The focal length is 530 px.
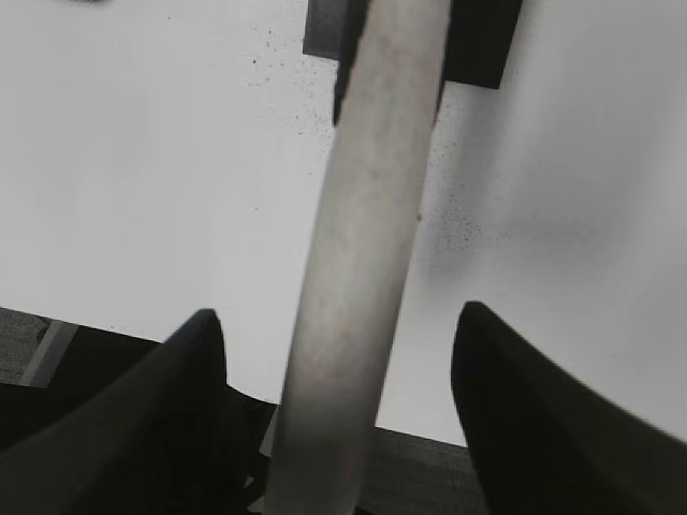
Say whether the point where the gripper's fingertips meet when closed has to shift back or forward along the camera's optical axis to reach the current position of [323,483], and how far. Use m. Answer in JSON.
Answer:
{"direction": "back", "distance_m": 0.022}

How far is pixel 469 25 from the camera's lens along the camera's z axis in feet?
0.65

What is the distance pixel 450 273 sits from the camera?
0.25 m

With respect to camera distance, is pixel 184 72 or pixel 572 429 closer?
pixel 572 429

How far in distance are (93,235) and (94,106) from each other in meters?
0.06

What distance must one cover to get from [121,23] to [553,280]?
216 millimetres

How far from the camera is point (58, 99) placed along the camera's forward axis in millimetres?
234

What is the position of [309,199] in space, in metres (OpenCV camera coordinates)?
(-0.016, -0.018, 0.239)

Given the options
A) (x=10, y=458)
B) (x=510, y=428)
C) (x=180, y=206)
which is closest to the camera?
(x=10, y=458)

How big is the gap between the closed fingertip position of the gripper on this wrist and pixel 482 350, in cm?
3.5

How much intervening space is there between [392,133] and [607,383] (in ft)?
0.77

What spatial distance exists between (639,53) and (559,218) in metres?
0.07

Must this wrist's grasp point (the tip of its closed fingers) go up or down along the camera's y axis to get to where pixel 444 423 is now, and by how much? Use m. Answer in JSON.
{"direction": "down", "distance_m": 0.074}

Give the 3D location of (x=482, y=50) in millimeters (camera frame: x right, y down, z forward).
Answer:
(52, -71, 201)

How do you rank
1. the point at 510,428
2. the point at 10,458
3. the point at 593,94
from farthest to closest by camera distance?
the point at 593,94 → the point at 510,428 → the point at 10,458

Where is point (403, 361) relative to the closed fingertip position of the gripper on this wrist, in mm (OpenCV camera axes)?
(31, 38, 149)

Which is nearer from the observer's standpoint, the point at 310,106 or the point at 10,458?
the point at 10,458

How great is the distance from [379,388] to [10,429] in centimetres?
44.8

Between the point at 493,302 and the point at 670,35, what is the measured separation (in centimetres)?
12.8

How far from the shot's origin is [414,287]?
9.88 inches

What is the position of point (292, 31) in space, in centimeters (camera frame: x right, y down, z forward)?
(-2.1, -8.2, 21.1)

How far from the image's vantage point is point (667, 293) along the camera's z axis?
236mm

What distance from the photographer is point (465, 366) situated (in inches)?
4.37

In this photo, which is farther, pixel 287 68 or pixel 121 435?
pixel 287 68

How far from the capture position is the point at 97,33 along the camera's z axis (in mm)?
221

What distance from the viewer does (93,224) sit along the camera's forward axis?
0.26 metres

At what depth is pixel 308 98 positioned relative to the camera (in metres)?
0.22
